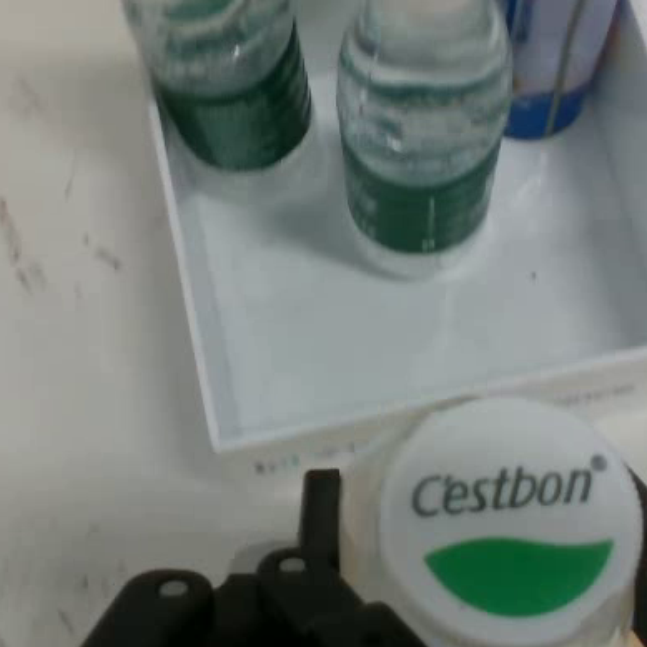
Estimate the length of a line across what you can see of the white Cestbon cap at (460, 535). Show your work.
True span ≈ 4.6 cm
Edge pixels: (341, 535), (642, 535)
Span in the image = 642 − 341 = 301 px
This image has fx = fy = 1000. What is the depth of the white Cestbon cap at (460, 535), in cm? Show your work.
Depth = focal length × true span ÷ span in the image = 1000 × 4.6 ÷ 301 = 15.3 cm
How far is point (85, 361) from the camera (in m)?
0.46
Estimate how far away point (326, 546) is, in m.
0.16
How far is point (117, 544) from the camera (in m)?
0.43
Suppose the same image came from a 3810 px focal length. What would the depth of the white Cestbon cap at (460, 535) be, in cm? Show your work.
Depth = focal length × true span ÷ span in the image = 3810 × 4.6 ÷ 301 = 58.2 cm
